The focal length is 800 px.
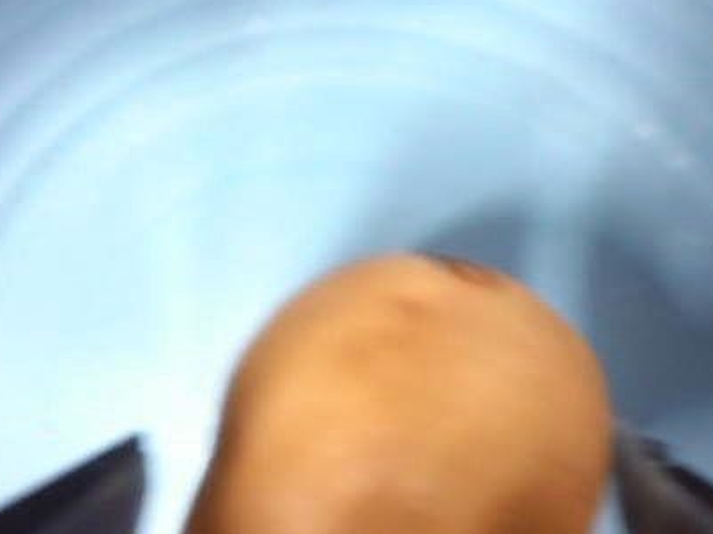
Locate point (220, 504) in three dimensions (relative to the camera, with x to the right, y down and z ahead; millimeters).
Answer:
(-17, 29, 97)

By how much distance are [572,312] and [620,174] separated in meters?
0.025

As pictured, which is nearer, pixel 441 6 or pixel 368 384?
pixel 368 384

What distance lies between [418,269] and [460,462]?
26 millimetres

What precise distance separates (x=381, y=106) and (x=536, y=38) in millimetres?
28

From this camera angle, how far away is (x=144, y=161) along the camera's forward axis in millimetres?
149

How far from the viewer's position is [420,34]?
0.133 metres

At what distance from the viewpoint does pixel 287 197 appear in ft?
0.480

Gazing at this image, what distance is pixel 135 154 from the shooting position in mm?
149

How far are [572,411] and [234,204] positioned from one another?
79mm

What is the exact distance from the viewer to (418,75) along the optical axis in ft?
0.447

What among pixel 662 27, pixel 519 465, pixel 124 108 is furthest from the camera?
pixel 124 108

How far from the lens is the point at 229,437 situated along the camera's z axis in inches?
3.93

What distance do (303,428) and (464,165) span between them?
64 mm

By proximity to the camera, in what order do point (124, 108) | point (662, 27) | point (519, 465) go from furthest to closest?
point (124, 108), point (662, 27), point (519, 465)

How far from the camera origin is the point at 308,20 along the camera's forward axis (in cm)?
13.6

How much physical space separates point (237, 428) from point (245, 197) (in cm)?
5.9

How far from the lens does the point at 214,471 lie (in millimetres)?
100

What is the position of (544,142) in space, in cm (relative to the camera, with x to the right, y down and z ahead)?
(3.2, -2.1, 13.5)

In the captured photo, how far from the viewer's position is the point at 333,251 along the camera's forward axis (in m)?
0.146

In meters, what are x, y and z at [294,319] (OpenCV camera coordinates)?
(-0.008, 0.007, 0.102)

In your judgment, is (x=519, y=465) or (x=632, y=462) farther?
(x=632, y=462)
